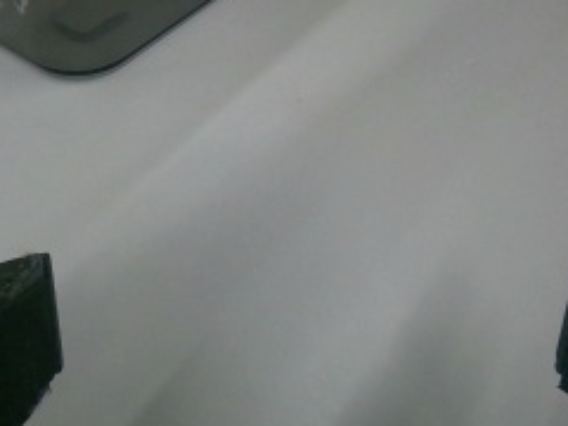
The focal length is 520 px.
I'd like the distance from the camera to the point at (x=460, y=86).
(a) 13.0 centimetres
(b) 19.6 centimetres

b

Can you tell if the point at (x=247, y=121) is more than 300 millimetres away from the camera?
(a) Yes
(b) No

b

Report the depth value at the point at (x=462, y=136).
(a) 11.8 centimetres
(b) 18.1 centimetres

b

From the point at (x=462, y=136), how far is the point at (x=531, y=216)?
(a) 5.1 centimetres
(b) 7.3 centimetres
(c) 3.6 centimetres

c

